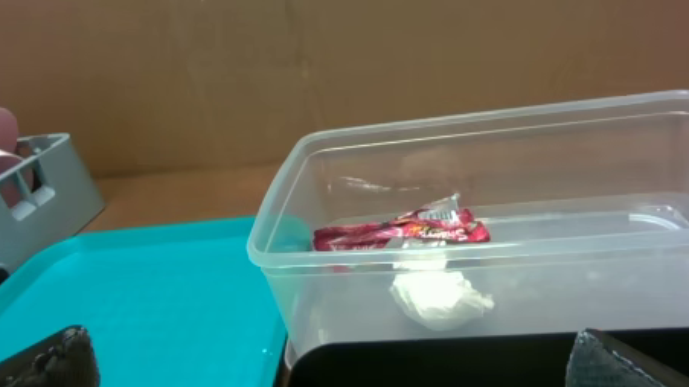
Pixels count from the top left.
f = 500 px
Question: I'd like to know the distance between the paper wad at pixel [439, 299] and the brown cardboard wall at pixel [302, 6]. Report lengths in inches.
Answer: about 15.9 inches

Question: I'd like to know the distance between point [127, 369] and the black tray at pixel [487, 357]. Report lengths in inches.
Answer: about 10.1 inches

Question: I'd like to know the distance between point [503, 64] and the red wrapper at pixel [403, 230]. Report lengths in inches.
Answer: about 10.8 inches

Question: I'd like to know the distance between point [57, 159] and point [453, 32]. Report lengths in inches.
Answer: about 18.8 inches

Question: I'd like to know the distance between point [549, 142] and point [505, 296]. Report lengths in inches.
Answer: about 7.7 inches

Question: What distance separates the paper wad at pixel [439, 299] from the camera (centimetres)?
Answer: about 27.2 centimetres

